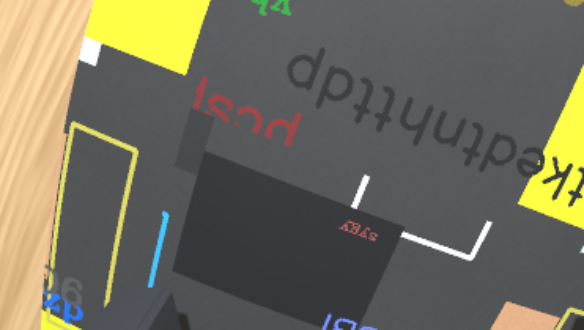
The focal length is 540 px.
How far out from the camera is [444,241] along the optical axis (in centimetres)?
9.1

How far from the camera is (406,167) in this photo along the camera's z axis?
0.088 metres

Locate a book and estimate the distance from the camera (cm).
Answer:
(408, 164), 8.8 cm

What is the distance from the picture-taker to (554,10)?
7.6 cm

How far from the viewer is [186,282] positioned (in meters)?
0.102

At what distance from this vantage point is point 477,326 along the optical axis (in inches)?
3.75

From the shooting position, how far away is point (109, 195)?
9.9 cm

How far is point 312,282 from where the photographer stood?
9.7 centimetres
